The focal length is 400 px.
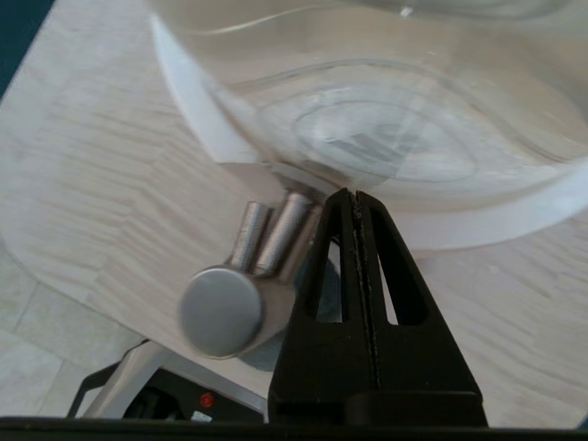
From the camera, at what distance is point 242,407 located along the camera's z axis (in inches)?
33.90

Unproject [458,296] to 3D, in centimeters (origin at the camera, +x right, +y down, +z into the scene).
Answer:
(15.0, 6.9, 35.1)

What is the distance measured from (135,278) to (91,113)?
0.181m

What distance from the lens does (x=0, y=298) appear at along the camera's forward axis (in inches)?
48.79

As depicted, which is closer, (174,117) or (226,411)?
(174,117)

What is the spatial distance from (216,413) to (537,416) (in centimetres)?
70.7

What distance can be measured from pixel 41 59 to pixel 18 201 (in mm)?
156

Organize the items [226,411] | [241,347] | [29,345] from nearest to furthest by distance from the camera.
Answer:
[241,347], [226,411], [29,345]

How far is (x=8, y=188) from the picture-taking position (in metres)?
0.425

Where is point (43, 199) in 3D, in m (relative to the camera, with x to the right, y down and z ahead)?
(-0.257, -0.022, 0.419)

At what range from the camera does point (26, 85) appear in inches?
17.18

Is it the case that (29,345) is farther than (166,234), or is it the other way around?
(29,345)

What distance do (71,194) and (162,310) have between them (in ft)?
0.508

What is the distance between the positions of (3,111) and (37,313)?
3.246 feet

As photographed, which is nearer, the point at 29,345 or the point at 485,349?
the point at 485,349

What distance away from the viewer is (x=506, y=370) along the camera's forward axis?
337 millimetres

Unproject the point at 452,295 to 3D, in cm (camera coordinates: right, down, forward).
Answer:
(14.6, 6.9, 35.2)

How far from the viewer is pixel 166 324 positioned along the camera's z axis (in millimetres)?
386

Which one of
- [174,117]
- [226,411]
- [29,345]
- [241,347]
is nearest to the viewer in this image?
[241,347]

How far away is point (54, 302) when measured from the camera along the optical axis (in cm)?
121.5

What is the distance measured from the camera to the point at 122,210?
40.7 centimetres

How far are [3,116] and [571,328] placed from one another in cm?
60.2

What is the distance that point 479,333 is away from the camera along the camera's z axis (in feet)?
1.129
